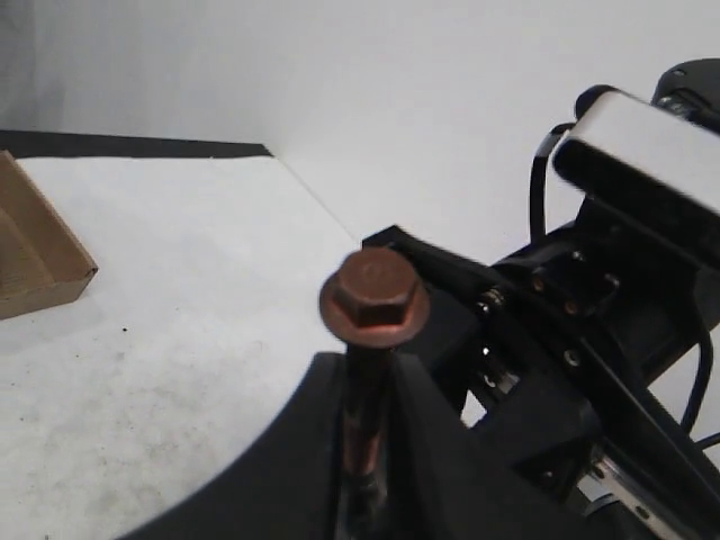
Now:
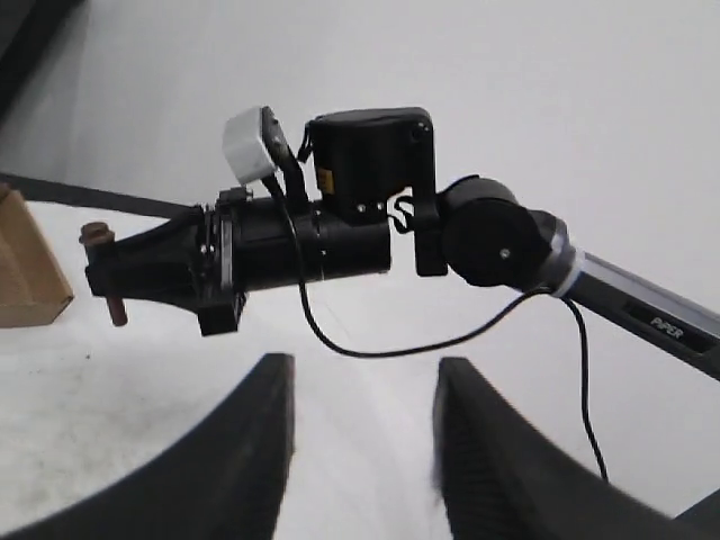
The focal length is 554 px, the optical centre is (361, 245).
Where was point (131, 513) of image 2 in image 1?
on the gripper
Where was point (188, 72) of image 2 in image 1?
out of view
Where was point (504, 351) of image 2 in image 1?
hidden
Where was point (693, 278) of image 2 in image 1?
out of view
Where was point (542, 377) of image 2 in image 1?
hidden
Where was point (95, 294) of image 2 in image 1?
moved
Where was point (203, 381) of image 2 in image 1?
[245, 336]
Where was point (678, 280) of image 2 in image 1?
out of view
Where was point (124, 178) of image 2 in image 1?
[103, 110]
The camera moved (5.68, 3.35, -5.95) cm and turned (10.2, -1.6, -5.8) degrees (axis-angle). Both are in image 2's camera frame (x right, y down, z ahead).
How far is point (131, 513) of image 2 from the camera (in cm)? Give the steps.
Match in image 1: it moves with the camera, so can't triangulate
Estimated depth ≈ 6.2 cm
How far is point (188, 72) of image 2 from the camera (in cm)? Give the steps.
Match in image 1: out of view, so can't triangulate
Estimated depth ≈ 114.6 cm
